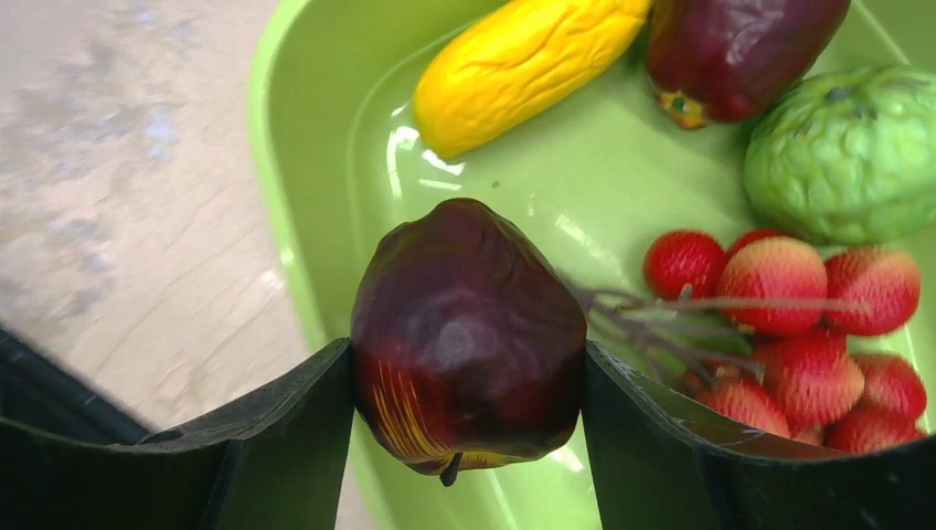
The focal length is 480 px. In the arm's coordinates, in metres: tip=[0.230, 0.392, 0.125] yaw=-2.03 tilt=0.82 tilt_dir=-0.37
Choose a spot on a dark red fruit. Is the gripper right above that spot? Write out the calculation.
Dark red fruit: pixel (468, 320)
Going straight down, the gripper lands at: (471, 356)
Offset right in the picture ≈ 0.003 m
Offset up in the picture ≈ 0.014 m
Picture right, in the arm's axes = (cos(yaw), sin(yaw)) = (cos(-2.03), sin(-2.03)) = (-0.443, -0.896)
Picture up, in the arm's axes = (-sin(yaw), cos(yaw)) = (0.896, -0.443)
Move = offset right × picture right + offset up × picture up = 0.003 × (-0.443, -0.896) + 0.014 × (0.896, -0.443) = (0.011, -0.009) m
Goal = tip + move = (0.230, 0.392) + (0.011, -0.009) = (0.241, 0.383) m
Length of the move = √(0.011² + (-0.009)²) = 0.014 m
Lined up (within 0.02 m)? 0.014 < 0.02, so yes
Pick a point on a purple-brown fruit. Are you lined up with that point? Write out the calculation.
Purple-brown fruit: pixel (740, 50)
Going straight down, the gripper lands at: (471, 356)
Offset right in the picture ≈ 0.096 m
Offset up in the picture ≈ 0.108 m
Picture right, in the arm's axes = (cos(yaw), sin(yaw)) = (cos(-2.03), sin(-2.03)) = (-0.443, -0.896)
Picture up, in the arm's axes = (-sin(yaw), cos(yaw)) = (0.896, -0.443)
Move = offset right × picture right + offset up × picture up = 0.096 × (-0.443, -0.896) + 0.108 × (0.896, -0.443) = (0.054, -0.134) m
Goal = tip + move = (0.230, 0.392) + (0.054, -0.134) = (0.284, 0.258) m
Length of the move = √(0.054² + (-0.134)²) = 0.144 m
Lined up (within 0.02 m)? 0.144 ≥ 0.02, so no
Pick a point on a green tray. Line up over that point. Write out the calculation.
Green tray: pixel (297, 166)
Going straight down, the gripper lands at: (471, 356)
Offset right in the picture ≈ -0.074 m
Offset up in the picture ≈ 0.068 m
Picture right, in the arm's axes = (cos(yaw), sin(yaw)) = (cos(-2.03), sin(-2.03)) = (-0.443, -0.896)
Picture up, in the arm's axes = (-sin(yaw), cos(yaw)) = (0.896, -0.443)
Move = offset right × picture right + offset up × picture up = -0.074 × (-0.443, -0.896) + 0.068 × (0.896, -0.443) = (0.094, 0.036) m
Goal = tip + move = (0.230, 0.392) + (0.094, 0.036) = (0.324, 0.428) m
Length of the move = √(0.094² + 0.036²) = 0.101 m
Already lined up (within 0.02 m)? 0.101 ≥ 0.02, so no
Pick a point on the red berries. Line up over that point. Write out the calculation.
Red berries: pixel (795, 320)
Going straight down, the gripper lands at: (471, 356)
Offset right in the picture ≈ 0.122 m
Offset up in the picture ≈ 0.007 m
Picture right, in the arm's axes = (cos(yaw), sin(yaw)) = (cos(-2.03), sin(-2.03)) = (-0.443, -0.896)
Picture up, in the arm's axes = (-sin(yaw), cos(yaw)) = (0.896, -0.443)
Move = offset right × picture right + offset up × picture up = 0.122 × (-0.443, -0.896) + 0.007 × (0.896, -0.443) = (-0.048, -0.112) m
Goal = tip + move = (0.230, 0.392) + (-0.048, -0.112) = (0.182, 0.280) m
Length of the move = √((-0.048)² + (-0.112)²) = 0.122 m
Already lined up (within 0.02 m)? 0.122 ≥ 0.02, so no
